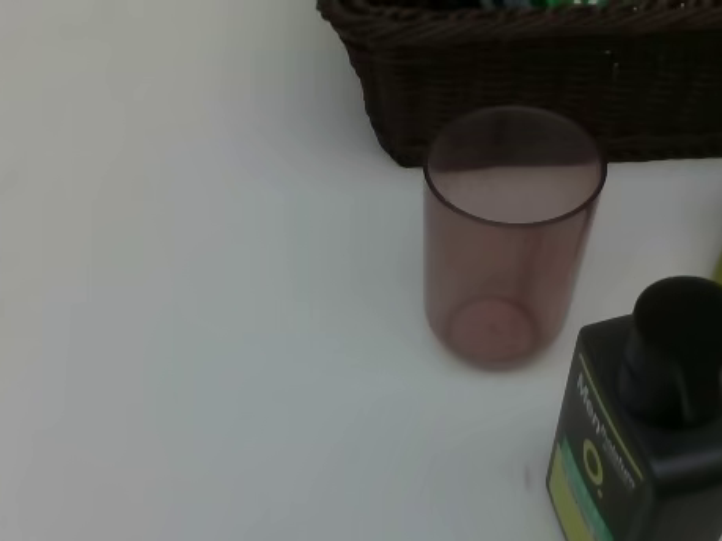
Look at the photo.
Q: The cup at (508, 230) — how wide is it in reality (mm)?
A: Around 62 mm.
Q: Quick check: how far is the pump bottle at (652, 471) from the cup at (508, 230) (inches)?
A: Around 4.2 in.
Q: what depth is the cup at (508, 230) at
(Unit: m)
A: Around 0.334 m.
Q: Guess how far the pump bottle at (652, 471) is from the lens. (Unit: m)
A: Around 0.269 m.
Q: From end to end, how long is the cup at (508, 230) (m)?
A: Around 0.106 m.
